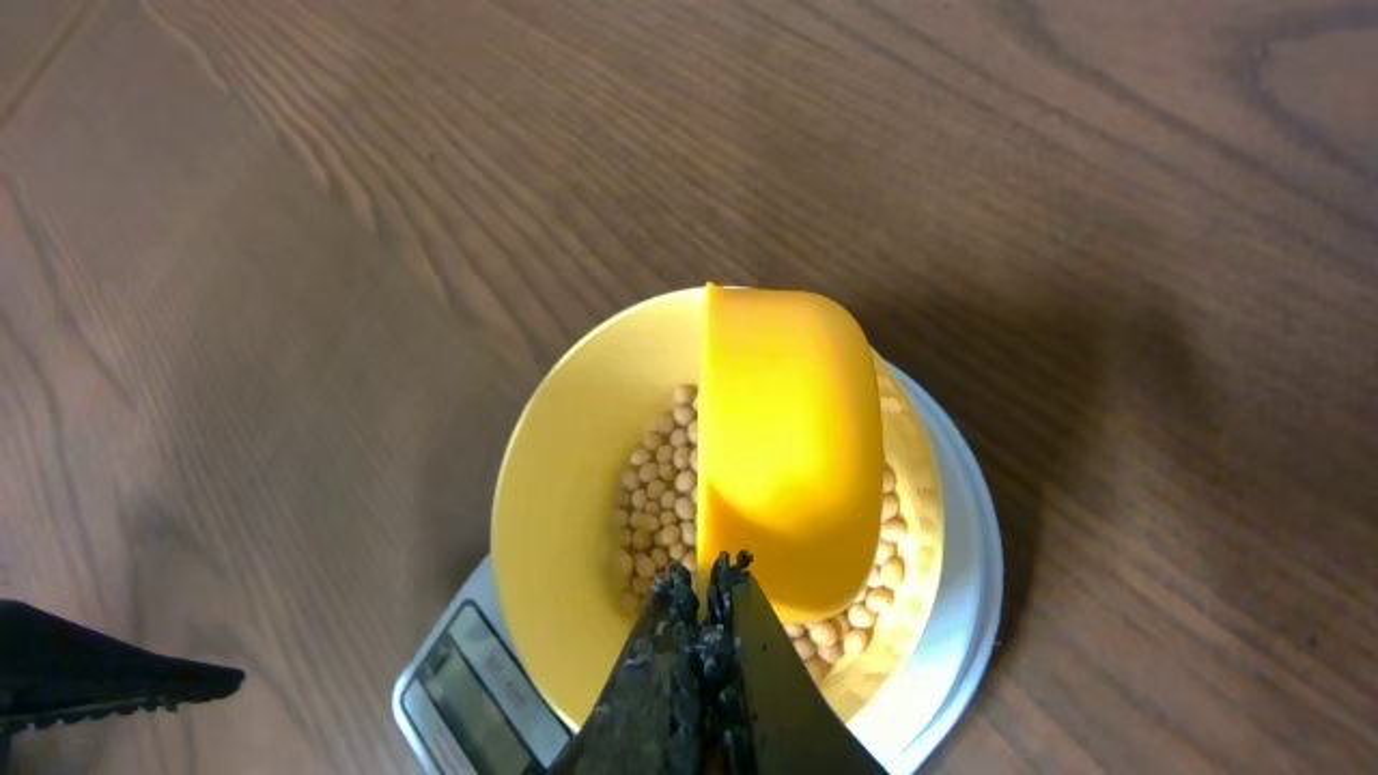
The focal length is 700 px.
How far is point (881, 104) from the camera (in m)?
0.28
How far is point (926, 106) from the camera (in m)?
0.27
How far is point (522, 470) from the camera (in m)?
0.20
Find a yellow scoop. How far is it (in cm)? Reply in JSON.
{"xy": [795, 440], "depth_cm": 11.3}
